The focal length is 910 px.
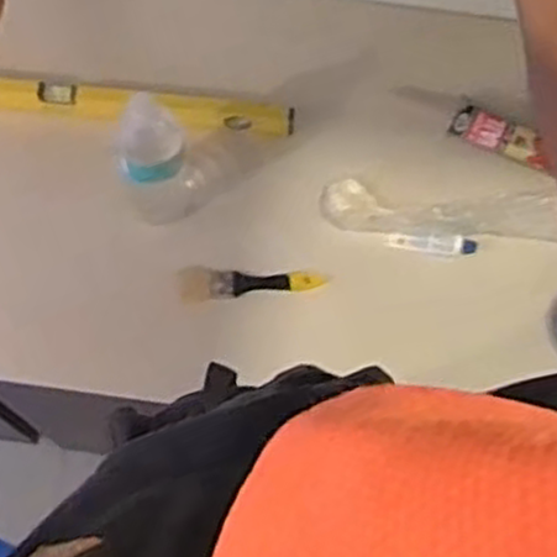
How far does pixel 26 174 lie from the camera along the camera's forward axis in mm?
1072

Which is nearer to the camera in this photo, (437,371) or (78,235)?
(78,235)

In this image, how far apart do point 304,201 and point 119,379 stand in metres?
0.327

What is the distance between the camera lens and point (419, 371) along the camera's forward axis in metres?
1.194

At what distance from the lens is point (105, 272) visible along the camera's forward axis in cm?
110.3

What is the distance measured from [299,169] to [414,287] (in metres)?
0.214

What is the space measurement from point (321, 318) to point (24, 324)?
14.55 inches

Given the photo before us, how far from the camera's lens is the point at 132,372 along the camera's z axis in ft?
3.658

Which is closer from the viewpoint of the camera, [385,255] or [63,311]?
[63,311]

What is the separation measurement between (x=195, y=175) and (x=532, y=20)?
753 mm

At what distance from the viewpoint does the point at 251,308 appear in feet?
3.802

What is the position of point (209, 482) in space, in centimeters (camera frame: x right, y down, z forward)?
(-2.9, 8.4, 37.6)

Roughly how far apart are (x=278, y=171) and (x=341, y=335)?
0.742ft

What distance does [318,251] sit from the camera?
1181 mm

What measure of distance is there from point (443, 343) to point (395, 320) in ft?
0.233

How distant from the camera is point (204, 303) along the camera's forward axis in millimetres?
1144

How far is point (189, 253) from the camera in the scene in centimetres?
113.6

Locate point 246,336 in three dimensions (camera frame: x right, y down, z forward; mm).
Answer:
(-41, 74, 1158)

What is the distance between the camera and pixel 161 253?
1126mm

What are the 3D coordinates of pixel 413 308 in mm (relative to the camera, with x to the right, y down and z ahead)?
(175, 39, 1198)
